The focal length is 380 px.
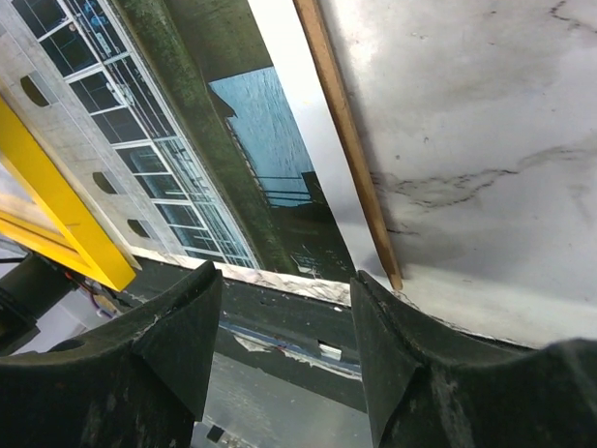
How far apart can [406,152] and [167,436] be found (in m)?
0.100

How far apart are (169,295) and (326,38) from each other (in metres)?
0.085

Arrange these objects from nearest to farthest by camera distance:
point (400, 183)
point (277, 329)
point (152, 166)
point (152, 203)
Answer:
point (400, 183)
point (152, 166)
point (152, 203)
point (277, 329)

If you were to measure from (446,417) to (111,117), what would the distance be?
0.186 meters

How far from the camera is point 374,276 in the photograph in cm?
16.0

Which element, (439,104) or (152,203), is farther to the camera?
(152,203)

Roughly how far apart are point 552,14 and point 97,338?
0.380 feet

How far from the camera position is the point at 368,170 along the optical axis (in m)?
0.128

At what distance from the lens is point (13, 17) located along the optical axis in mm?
166

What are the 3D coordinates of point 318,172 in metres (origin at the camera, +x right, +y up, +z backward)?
(0.007, 0.018, -0.136)

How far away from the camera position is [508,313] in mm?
138

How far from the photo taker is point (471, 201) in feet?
0.378

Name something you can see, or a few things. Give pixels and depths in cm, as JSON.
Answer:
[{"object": "thin brown strip", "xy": [345, 138], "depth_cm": 12.0}]

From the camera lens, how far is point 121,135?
18.7cm

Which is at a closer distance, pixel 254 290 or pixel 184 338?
pixel 184 338

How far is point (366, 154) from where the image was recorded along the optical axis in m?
0.124

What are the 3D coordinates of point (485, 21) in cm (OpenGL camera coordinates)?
(4.1, 4.5, -8.3)

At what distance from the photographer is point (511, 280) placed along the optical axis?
0.418 ft
